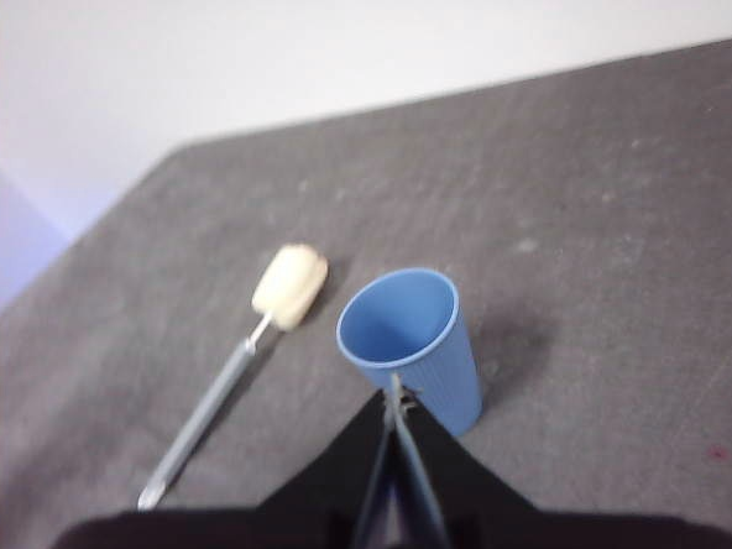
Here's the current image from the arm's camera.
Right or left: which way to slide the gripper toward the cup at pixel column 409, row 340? right
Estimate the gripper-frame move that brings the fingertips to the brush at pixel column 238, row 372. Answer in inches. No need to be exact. 6 left, 7 down, 13 forward
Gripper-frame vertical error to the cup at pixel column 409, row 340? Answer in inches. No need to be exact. 4 down
